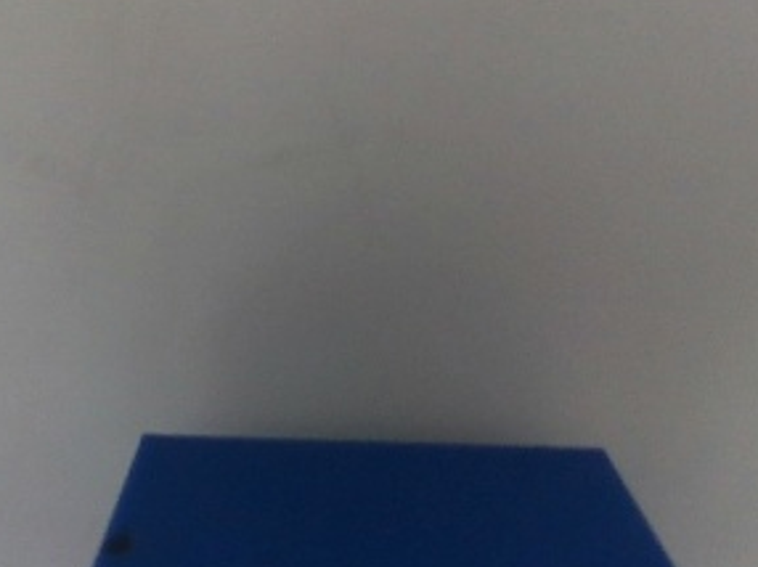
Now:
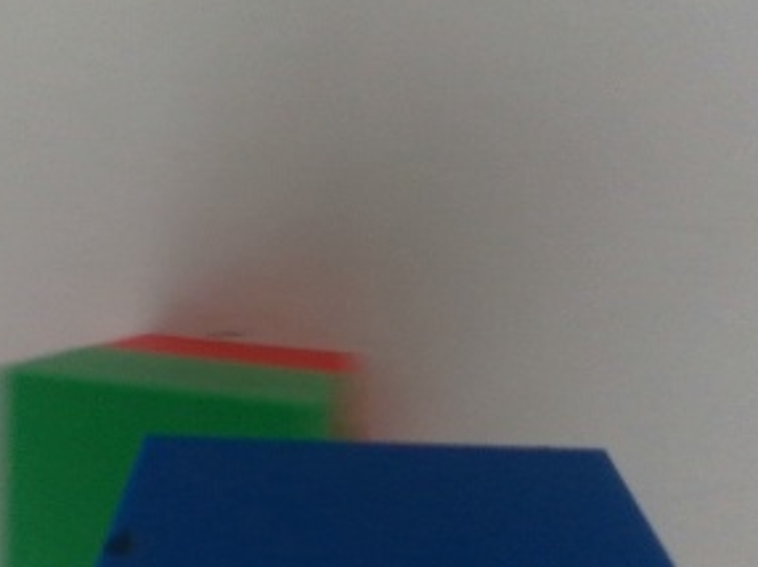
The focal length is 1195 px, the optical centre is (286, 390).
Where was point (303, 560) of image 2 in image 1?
on the gripper
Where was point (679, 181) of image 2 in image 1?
out of view
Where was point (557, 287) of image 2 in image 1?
out of view
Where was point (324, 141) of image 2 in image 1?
out of view
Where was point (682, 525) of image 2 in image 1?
out of view
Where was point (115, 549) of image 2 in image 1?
on the gripper
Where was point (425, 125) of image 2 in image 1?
out of view
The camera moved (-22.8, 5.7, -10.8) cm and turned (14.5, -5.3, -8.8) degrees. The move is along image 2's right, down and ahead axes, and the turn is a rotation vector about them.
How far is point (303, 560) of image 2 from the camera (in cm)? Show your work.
Match in image 1: it moves with the camera, so can't triangulate
Estimated depth ≈ 11.3 cm
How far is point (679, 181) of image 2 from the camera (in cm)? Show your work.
Match in image 1: out of view, so can't triangulate
Estimated depth ≈ 26.5 cm
